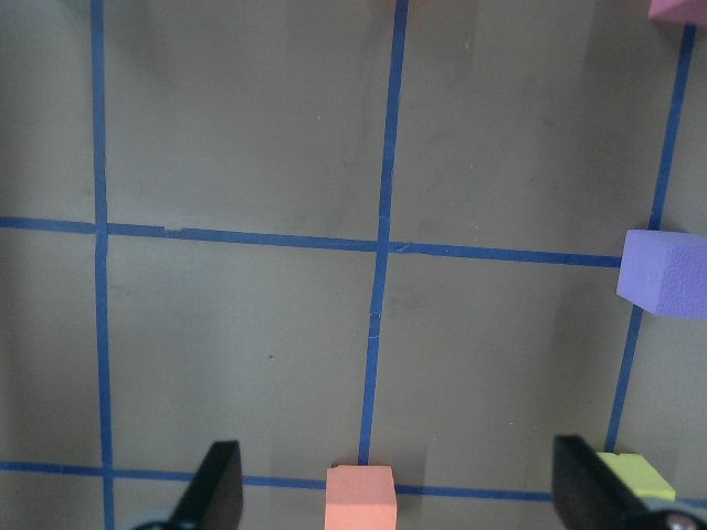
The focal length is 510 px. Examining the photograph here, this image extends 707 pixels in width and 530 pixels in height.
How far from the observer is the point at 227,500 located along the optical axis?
130 millimetres

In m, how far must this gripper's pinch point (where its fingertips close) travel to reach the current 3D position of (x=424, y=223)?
0.307

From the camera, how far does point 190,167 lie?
43.7 cm

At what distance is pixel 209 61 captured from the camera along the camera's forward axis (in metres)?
0.418

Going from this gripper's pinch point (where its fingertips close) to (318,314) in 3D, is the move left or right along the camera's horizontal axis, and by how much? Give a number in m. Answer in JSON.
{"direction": "left", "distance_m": 0.045}

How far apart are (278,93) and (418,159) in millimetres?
128

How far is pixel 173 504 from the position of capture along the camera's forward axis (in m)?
0.507

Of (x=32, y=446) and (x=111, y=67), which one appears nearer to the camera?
(x=111, y=67)

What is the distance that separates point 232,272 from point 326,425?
0.171 metres

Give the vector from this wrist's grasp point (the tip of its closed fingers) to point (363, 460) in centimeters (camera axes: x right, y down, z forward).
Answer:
(-0.4, 13.2, 33.8)

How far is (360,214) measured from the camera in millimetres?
447

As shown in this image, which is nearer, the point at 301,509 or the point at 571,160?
the point at 571,160

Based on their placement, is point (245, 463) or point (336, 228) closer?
point (336, 228)

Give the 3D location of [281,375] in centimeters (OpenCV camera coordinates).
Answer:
(-7.0, 10.3, 47.9)

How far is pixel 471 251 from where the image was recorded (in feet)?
1.490

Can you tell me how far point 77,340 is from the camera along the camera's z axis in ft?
1.540

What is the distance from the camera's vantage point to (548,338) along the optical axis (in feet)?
1.551

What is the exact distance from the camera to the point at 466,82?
1.390 ft

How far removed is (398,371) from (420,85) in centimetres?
25.4

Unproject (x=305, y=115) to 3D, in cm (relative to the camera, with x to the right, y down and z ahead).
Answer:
(-4.2, -12.5, 42.9)

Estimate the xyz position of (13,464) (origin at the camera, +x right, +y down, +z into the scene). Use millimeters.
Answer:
(-332, 194, 495)

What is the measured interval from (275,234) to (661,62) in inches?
13.88

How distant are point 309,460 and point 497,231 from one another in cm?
28.1

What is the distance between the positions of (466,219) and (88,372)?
1.223 ft

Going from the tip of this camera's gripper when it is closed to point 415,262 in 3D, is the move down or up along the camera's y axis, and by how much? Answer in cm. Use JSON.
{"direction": "up", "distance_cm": 6.0}
